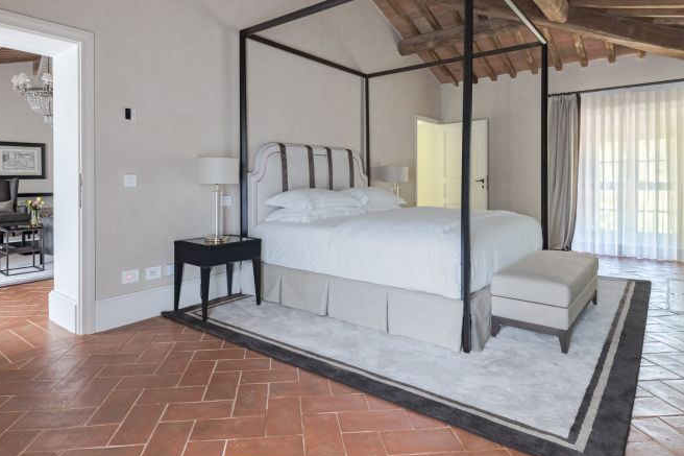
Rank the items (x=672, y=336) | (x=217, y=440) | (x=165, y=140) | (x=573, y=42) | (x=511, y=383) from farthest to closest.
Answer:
(x=573, y=42)
(x=165, y=140)
(x=672, y=336)
(x=511, y=383)
(x=217, y=440)

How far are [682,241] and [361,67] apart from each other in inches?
187

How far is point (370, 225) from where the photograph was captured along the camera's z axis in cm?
325

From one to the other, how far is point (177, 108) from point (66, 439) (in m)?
2.50

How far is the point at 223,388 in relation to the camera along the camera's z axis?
2351 millimetres

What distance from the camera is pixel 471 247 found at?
2.78 m

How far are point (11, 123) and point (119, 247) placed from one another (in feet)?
24.8

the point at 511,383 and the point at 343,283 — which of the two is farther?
the point at 343,283

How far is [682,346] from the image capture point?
280 centimetres

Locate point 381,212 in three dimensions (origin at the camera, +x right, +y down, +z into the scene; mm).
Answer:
(372, -159, 4150)

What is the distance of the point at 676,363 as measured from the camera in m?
2.55

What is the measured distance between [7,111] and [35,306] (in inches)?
271

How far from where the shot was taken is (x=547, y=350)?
2.74 metres

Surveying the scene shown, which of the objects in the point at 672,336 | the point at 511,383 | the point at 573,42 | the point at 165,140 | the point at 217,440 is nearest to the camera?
the point at 217,440

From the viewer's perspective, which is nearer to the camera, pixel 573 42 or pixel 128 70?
pixel 128 70

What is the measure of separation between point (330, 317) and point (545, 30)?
4.68m

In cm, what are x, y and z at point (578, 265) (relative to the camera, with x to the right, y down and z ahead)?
(165, 25, 304)

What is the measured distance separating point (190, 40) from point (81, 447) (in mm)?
3012

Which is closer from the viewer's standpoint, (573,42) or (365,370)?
(365,370)

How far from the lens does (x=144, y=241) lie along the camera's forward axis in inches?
138

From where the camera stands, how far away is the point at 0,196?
785 centimetres

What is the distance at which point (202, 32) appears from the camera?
3695 mm

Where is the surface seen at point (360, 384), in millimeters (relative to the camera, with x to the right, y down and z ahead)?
(97, 800, 2342)
